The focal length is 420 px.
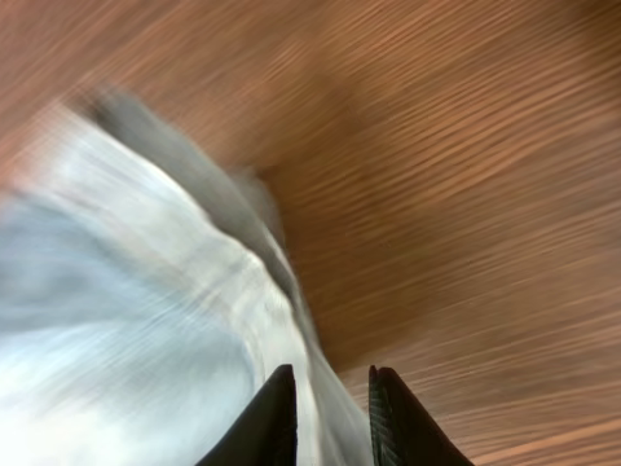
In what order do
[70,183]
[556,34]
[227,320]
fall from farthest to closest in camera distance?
[70,183]
[227,320]
[556,34]

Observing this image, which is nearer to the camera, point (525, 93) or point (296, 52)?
point (525, 93)

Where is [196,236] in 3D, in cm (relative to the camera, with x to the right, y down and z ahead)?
(-5.9, 0.2, 22.5)

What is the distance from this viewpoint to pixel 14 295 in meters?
0.275

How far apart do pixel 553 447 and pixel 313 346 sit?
0.393ft

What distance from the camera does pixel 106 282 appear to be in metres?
0.249

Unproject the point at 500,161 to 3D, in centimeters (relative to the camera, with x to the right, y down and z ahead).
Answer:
(8.1, -3.1, 17.2)

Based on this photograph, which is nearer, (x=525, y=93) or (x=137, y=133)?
(x=525, y=93)

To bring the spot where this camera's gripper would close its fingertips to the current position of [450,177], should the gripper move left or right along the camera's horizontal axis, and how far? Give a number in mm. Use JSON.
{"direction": "right", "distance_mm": 55}

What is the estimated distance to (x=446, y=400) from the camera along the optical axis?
19.5 cm

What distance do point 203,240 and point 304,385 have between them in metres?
0.092

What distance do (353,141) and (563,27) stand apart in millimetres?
96

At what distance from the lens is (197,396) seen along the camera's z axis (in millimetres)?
241

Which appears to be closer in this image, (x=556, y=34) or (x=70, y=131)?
(x=556, y=34)

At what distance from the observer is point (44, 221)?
0.258m

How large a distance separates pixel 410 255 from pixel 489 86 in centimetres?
8.0

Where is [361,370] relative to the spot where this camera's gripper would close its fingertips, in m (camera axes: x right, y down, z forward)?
(0.019, 0.034, 0.113)

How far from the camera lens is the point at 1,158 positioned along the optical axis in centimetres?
26.4

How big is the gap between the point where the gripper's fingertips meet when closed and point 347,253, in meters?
0.110

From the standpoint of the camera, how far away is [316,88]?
19.4 centimetres

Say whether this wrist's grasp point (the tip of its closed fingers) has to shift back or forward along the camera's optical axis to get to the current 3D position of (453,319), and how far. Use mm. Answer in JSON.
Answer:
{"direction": "forward", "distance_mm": 94}

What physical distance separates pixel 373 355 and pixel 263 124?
124 mm

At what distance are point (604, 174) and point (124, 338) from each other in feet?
0.845

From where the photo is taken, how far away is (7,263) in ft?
0.896

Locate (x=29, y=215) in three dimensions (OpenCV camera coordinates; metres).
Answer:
(-0.167, -0.010, 0.262)

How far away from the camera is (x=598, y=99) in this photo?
0.157 metres

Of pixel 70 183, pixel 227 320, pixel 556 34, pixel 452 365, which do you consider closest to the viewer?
pixel 556 34
